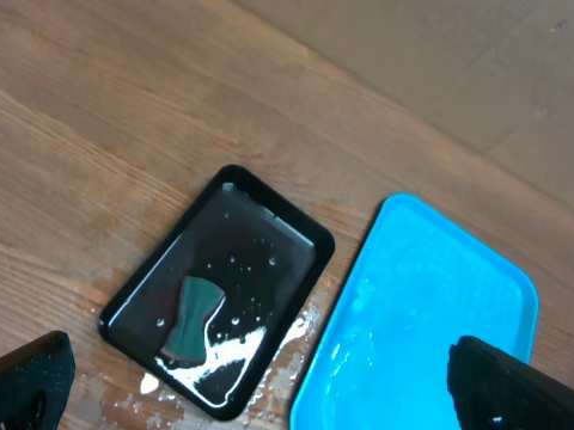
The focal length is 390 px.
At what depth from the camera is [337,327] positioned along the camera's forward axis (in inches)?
20.73

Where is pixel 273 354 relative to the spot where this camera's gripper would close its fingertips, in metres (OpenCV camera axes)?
(-0.010, 0.137, 0.380)

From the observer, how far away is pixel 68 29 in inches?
21.51

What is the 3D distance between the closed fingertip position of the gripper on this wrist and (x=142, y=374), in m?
0.391

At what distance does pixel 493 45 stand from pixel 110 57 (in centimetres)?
56.7

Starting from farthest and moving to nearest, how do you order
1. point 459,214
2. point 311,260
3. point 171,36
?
point 459,214, point 171,36, point 311,260

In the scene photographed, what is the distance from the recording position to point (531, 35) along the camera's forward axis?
1.855 ft

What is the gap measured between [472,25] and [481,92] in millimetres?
119

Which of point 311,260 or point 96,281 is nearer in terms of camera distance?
point 96,281

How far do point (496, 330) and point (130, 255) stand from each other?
55.3 cm

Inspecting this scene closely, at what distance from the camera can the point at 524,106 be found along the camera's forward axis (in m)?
0.656

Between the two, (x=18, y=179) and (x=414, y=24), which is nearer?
(x=18, y=179)

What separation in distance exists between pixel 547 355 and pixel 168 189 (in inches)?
25.12

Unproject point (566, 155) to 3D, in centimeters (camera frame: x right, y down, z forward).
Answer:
(48.3, -10.3, 69.9)

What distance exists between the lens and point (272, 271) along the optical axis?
0.521 metres

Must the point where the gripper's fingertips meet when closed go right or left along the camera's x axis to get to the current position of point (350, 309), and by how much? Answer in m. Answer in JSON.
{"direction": "right", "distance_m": 0.094}

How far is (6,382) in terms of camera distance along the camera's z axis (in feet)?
0.226

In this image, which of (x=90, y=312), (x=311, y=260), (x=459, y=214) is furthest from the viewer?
(x=459, y=214)

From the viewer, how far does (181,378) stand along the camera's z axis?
0.435 metres

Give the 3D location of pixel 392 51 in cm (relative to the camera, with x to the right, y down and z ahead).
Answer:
(17.5, -27.2, 65.7)

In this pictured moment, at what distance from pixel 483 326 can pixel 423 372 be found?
5.34 inches

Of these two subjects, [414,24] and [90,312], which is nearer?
[90,312]

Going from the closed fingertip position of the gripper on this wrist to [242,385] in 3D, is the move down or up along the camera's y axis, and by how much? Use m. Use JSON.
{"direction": "down", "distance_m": 0.168}

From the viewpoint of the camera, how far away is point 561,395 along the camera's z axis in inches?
2.60

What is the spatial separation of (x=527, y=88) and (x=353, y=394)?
1.749 feet

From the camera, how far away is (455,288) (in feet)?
2.025

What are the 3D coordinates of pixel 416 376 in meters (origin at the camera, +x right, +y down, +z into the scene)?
(0.177, 0.223, 0.542)
